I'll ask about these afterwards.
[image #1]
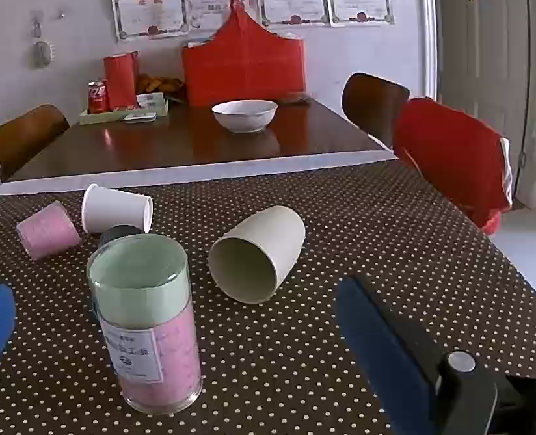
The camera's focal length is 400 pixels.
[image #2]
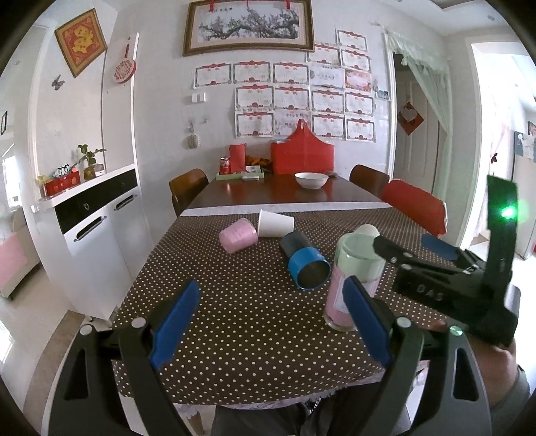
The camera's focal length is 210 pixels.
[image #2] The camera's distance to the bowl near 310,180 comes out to 958 mm.
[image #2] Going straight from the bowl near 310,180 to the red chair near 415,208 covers 517 mm.
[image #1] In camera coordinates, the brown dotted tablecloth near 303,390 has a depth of 317 mm.
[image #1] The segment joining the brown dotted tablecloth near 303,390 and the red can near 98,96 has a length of 1253 mm.
